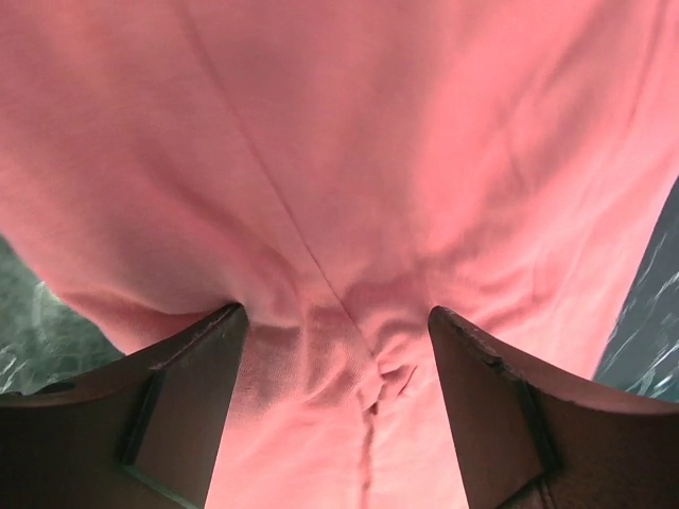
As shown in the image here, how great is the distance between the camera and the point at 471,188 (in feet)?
0.50

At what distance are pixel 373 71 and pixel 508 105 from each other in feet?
0.17

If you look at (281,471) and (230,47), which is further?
(281,471)

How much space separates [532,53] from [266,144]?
0.300 feet

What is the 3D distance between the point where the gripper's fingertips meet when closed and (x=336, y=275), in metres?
0.01

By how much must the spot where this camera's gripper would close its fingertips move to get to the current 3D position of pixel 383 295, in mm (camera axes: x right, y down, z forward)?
(19, -5, 15)

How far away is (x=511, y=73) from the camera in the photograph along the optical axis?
0.14 metres

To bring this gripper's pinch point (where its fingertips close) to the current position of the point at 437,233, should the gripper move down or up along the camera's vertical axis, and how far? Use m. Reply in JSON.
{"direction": "up", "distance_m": 0.029}

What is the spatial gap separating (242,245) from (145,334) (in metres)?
0.04

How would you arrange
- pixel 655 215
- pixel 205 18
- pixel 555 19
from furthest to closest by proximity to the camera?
pixel 655 215 → pixel 555 19 → pixel 205 18

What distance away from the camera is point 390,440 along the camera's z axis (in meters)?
0.22

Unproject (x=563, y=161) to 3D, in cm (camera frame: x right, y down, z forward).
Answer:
(8.4, -3.6, 15.4)

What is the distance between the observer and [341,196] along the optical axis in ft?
0.45

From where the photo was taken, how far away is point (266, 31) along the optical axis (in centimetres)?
10.7

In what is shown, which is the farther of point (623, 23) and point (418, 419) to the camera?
point (418, 419)

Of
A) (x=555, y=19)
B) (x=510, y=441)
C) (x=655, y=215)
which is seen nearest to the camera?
(x=510, y=441)

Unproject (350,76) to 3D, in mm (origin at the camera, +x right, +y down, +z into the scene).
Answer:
(3, -53, 120)

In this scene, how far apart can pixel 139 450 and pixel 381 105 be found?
4.29 inches

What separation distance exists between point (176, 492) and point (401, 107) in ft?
0.39

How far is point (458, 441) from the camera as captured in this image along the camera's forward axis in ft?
0.38

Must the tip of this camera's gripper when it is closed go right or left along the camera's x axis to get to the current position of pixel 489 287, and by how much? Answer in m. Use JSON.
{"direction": "right", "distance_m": 0.066}

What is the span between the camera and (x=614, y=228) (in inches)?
7.40

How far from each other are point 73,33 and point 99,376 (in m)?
0.08

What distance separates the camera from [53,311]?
134mm

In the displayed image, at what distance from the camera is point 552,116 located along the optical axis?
0.15 meters

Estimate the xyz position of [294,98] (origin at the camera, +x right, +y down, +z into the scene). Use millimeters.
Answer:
(-13, -46, 118)

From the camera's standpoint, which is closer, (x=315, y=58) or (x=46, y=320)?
(x=315, y=58)
